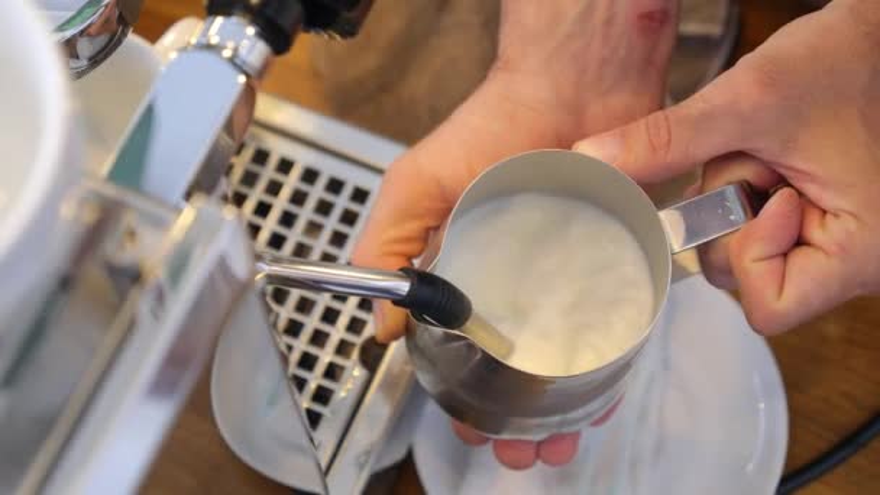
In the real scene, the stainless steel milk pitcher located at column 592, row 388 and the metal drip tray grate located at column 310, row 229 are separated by 7.3 inches, point to point.
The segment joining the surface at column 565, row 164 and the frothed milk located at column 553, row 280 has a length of 1.6 inches.
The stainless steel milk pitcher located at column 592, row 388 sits 17.4 inches from the camera.
